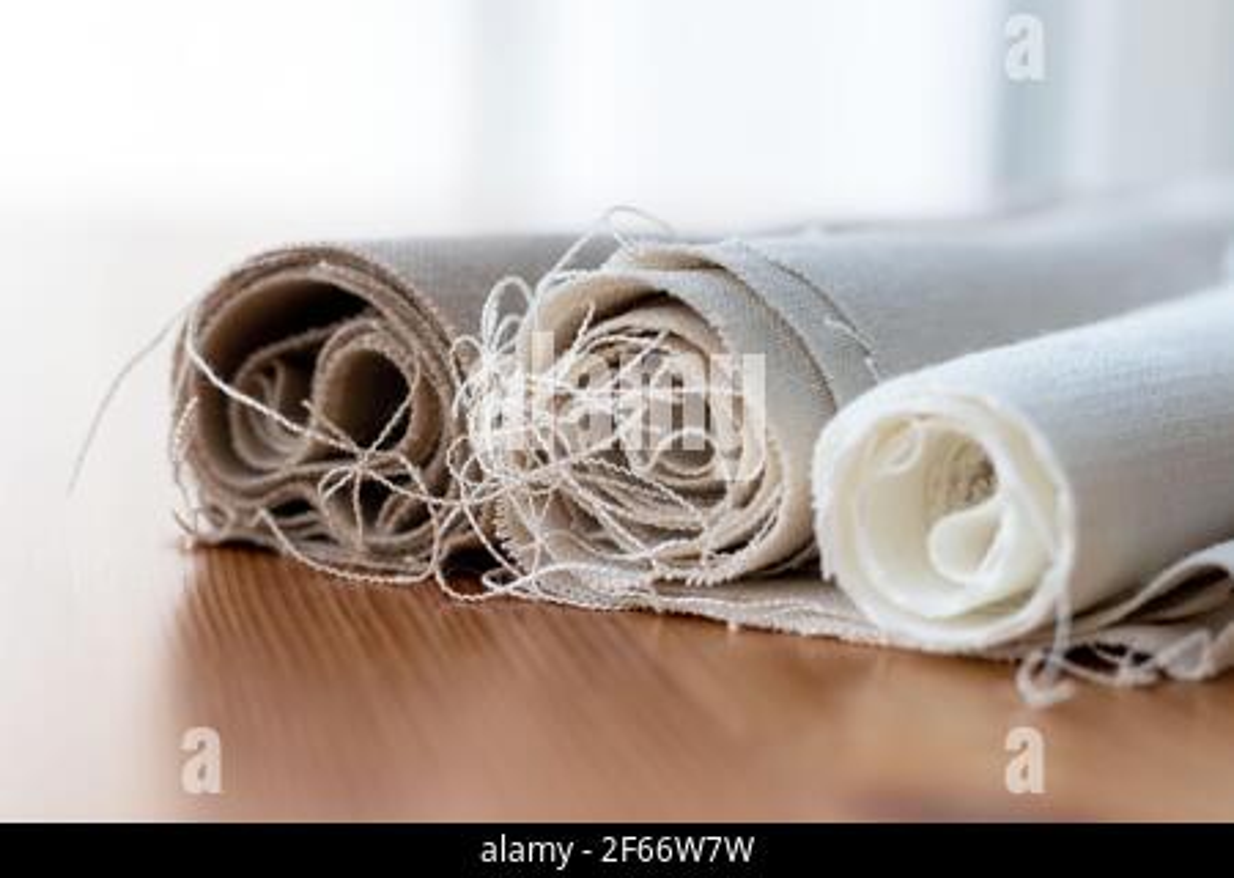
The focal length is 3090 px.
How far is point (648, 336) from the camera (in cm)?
55.8
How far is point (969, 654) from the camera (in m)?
0.52
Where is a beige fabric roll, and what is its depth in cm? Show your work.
Location: (341, 396)
Endpoints: (237, 539), (451, 242)
Size in the image = √((451 - 237)² + (539 - 242)²) = 366 px
Real size ≈ 7.0 cm
Distance = focal length · real size / size in the image = 3090 · 7.0 / 366 = 59.1 cm
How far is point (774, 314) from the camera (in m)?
0.56
